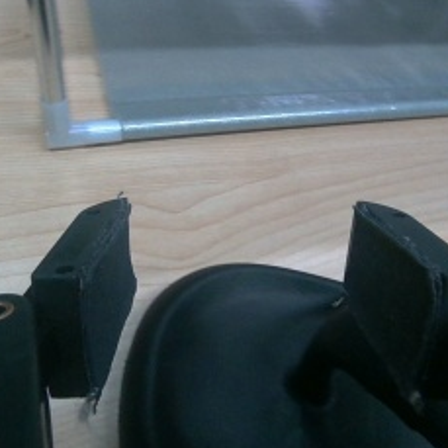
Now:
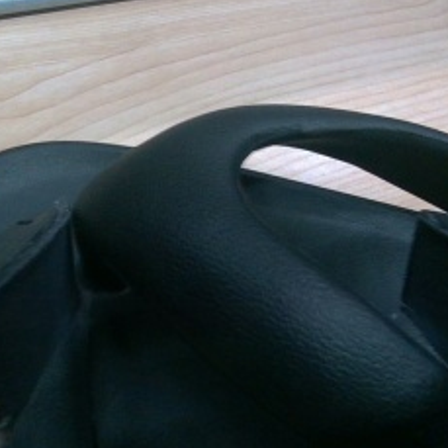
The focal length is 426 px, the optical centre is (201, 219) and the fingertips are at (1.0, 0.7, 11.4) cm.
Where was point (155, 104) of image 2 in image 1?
[302, 228]
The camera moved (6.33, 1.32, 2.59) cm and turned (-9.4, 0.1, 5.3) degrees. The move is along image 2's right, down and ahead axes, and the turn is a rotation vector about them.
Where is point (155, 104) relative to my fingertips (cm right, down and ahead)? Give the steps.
Same point in image 1: (302, 228)
Lens distortion: small
Without the rotation = (302, 228) rotated by (9.4, -0.1, -5.3) degrees = (300, 148)
Shift in x = 300 - 155 = 145 px
Pixels from centre = 300 - 201 = 99 px
Depth = (focal length × move right - pixels from centre × move ahead) / shift = (426 × 6.33 - 99 × 2.59) / 145 = (2696.58 - 256.41) / 145 = 2440.17 / 145 = 16.8 cm
Right of the camera = (x - centre x) × depth / focal length = (155 - 201) × 16.8 / 426 = -1.8 cm
Down from the camera = (y - centre y) × depth / focal length = (104 - 219) × 16.8 / 426 = -4.5 cm
Offset = (right, down, depth) - fingertips = (-1.8, -4.5, 16.8) - (1.0, 0.7, 11.4) = (-2.8, -5.2, 5.4) cm
Between the fingers? no
